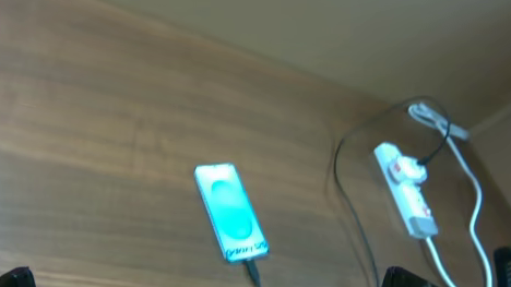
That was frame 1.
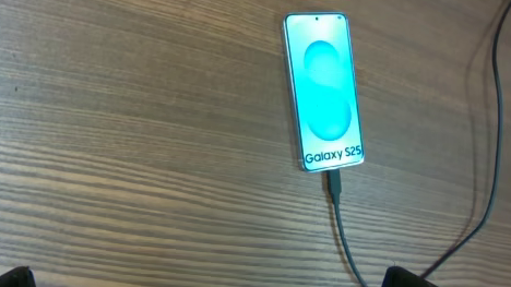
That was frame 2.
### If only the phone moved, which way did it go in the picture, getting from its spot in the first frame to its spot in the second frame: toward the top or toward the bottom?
toward the top

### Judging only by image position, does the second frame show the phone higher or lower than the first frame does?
higher

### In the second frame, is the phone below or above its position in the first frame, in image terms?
above

